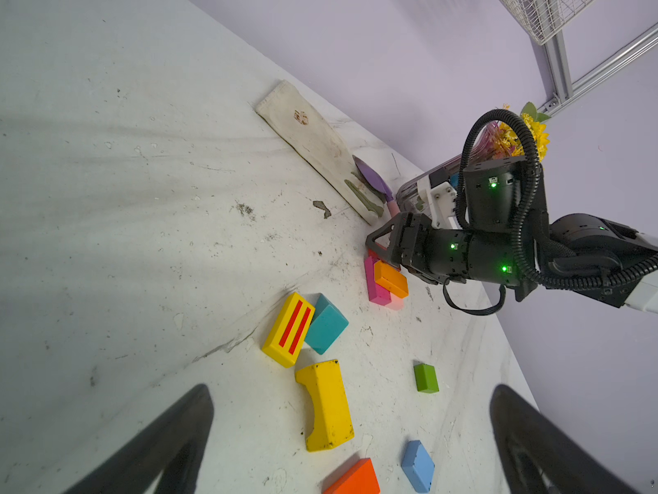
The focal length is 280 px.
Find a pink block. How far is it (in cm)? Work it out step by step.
Position in the image: (378, 294)
Opposite edges: (364, 261), (384, 305)
Size in pixels = sqrt((384 - 364)^2 + (305 - 261)^2) = 48 px
Real size: about 6.4 cm
Distance from the camera = focal length * real size / size in pixels = 280 * 6.4 / 48 = 37.3 cm
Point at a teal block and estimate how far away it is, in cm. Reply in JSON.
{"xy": [329, 323], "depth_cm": 27.5}
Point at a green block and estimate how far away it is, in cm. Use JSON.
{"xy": [425, 371], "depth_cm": 36.6}
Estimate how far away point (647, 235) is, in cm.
25.7
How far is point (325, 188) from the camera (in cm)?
41.8
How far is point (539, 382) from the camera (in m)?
0.793
